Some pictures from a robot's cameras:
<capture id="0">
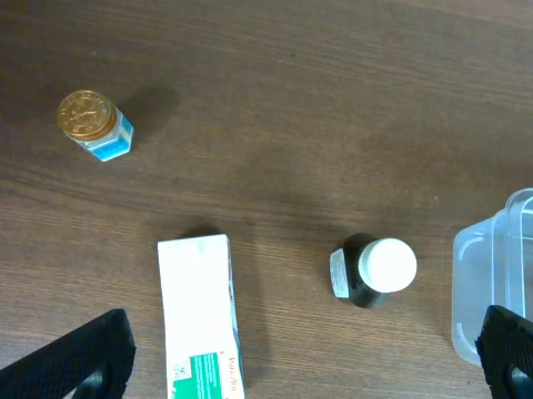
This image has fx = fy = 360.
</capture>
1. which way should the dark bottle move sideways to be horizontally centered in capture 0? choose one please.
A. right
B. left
B.
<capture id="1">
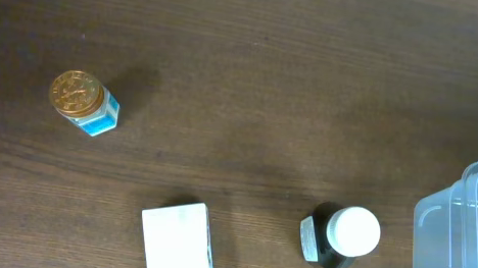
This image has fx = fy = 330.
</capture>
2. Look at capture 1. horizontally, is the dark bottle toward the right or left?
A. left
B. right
B.
